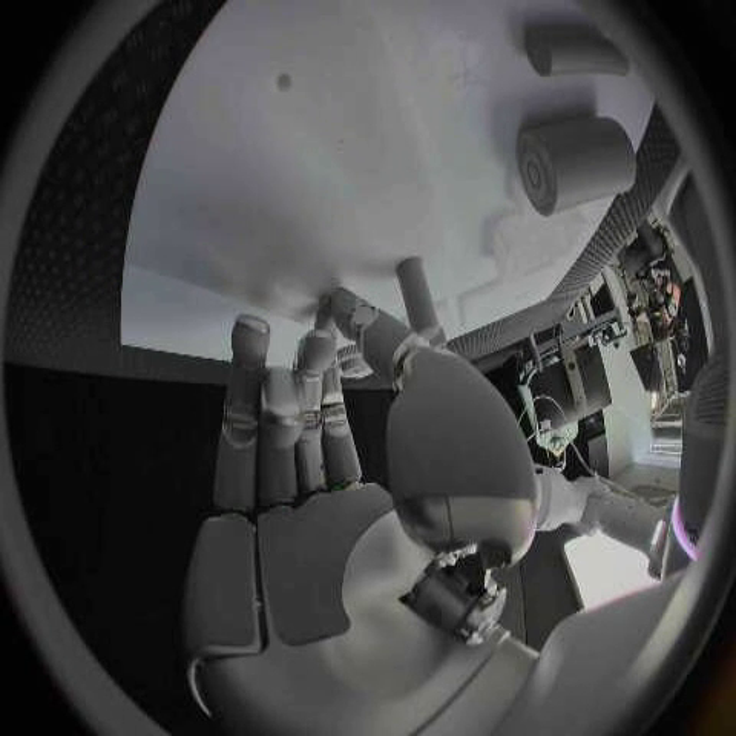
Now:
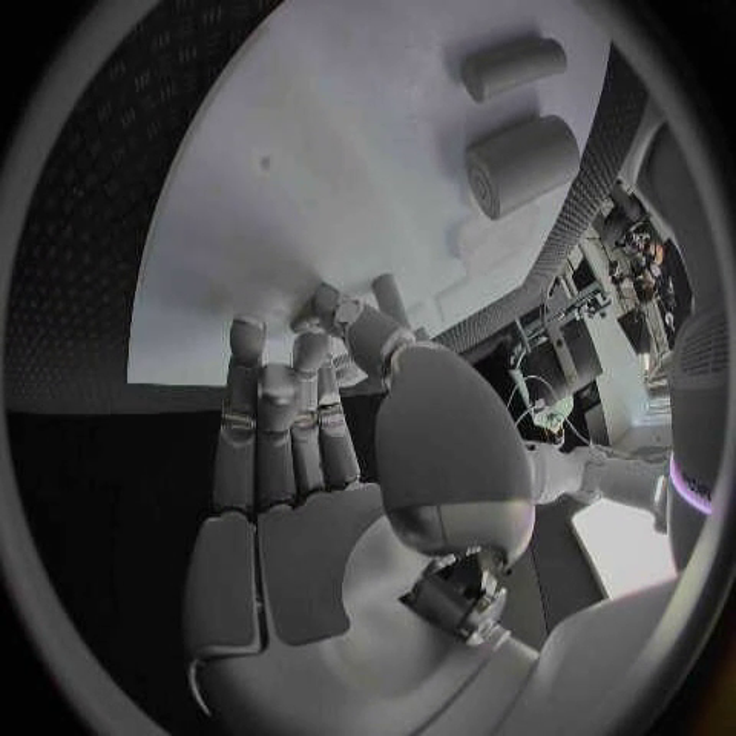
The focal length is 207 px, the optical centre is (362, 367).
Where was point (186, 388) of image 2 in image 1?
[183, 358]
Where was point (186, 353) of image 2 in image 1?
[181, 319]
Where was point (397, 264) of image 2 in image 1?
[427, 249]
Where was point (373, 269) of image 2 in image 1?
[399, 249]
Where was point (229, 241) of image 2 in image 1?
[231, 187]
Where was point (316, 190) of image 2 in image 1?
[344, 135]
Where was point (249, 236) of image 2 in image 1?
[256, 183]
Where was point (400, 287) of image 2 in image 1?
[428, 274]
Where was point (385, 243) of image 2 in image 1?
[418, 221]
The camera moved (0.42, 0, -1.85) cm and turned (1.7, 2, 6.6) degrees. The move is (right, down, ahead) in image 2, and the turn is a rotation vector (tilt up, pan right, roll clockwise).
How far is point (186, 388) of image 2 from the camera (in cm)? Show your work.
Match in image 1: (183, 358)
Lens distortion: too large to triangulate
Depth by eye ≈ 17.4 cm
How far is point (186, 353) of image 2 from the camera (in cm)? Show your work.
Match in image 1: (181, 319)
Lens distortion: too large to triangulate
Depth by eye ≈ 12.2 cm
